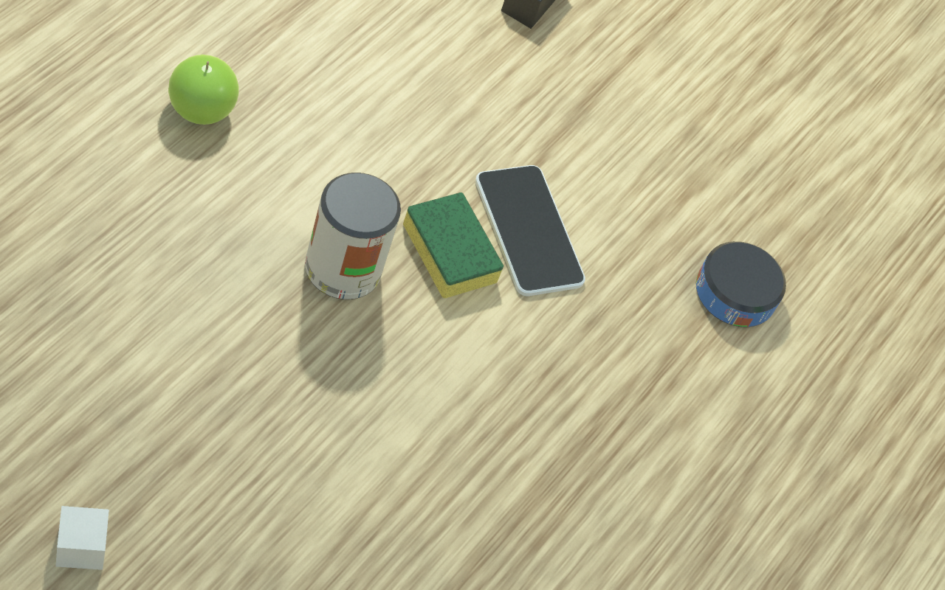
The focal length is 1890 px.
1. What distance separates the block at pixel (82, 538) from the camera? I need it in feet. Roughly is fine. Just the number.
5
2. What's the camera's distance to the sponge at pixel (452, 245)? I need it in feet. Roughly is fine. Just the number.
6
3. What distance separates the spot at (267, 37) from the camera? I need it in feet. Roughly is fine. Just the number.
6
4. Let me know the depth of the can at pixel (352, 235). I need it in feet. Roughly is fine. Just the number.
6
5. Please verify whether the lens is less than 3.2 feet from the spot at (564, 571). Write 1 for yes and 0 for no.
0
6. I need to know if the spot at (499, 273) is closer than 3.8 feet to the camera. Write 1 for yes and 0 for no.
0
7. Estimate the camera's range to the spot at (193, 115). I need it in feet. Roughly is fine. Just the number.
6
